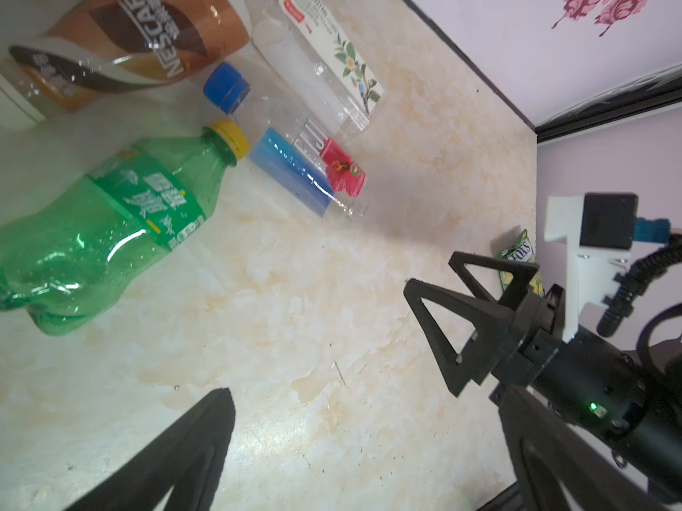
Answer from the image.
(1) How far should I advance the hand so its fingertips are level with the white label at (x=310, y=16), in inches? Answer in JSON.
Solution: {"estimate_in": 9.2}
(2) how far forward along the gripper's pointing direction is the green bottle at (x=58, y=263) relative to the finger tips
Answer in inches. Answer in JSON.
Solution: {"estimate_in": 2.7}
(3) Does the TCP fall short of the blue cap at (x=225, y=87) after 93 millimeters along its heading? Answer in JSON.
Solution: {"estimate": true}
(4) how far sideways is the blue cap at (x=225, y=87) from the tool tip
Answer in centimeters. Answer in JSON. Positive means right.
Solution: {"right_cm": -10.2}
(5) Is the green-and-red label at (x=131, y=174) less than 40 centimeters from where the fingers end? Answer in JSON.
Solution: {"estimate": true}
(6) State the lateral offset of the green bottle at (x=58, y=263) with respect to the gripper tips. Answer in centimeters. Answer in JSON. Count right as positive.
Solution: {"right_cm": -15.9}
